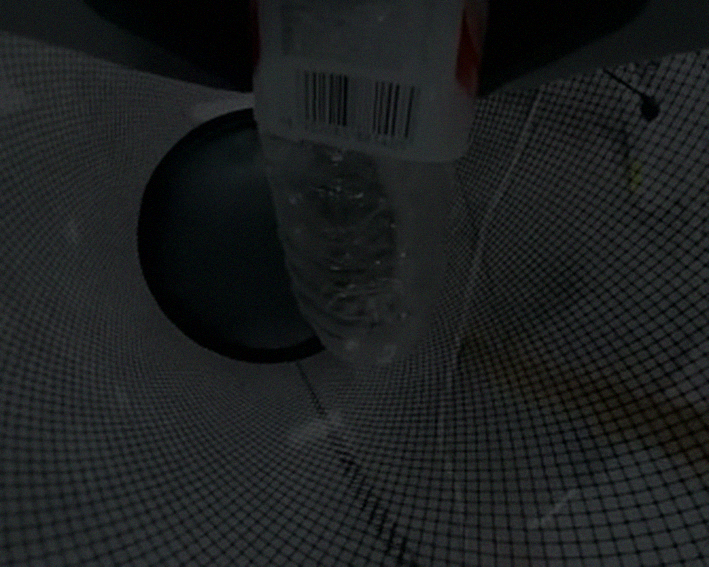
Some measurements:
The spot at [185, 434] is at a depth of 23 centimetres.
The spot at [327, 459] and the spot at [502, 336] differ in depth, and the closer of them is the spot at [327, 459].
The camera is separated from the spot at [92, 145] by 20 centimetres.
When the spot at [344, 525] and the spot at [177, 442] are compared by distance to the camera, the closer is the spot at [177, 442].
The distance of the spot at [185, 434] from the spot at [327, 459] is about 12 centimetres.
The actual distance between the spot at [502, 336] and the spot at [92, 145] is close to 41 centimetres.
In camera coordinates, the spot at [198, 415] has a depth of 23 centimetres.
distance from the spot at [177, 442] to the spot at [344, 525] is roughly 16 centimetres
